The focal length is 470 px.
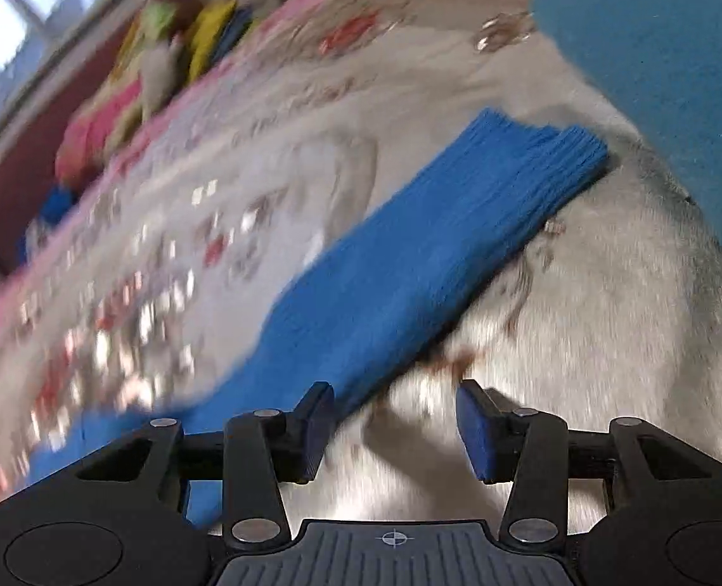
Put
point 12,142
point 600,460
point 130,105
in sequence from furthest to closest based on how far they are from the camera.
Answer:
point 12,142 → point 130,105 → point 600,460

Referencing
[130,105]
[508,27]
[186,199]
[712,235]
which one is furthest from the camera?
[130,105]

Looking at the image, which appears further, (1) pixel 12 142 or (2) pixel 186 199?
(1) pixel 12 142

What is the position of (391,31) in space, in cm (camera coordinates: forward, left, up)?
(49.9, -3.1, 30.8)

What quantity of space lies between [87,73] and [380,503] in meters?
2.16

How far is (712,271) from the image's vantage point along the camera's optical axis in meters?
0.14

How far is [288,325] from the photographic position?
228mm

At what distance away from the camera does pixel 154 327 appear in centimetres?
36.0

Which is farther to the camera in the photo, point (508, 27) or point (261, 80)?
point (261, 80)

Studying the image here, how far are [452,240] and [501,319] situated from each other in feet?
0.14

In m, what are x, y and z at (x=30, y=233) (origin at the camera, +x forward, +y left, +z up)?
(1.681, 1.443, 0.242)

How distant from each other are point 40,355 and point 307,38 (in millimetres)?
599

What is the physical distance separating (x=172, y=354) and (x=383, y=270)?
18.7 cm

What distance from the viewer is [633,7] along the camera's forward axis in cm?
15.7

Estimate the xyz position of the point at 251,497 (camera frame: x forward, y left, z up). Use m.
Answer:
(0.067, 0.017, -0.031)

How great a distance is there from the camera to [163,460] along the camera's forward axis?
74 millimetres

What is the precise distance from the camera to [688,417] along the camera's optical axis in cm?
12.0

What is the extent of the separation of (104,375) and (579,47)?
1.386 ft

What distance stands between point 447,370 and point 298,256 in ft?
0.48

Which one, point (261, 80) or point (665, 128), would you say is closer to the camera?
point (665, 128)

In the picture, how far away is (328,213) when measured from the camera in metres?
0.30

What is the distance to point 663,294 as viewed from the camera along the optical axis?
14.5 cm

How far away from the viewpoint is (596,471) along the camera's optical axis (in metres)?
0.08
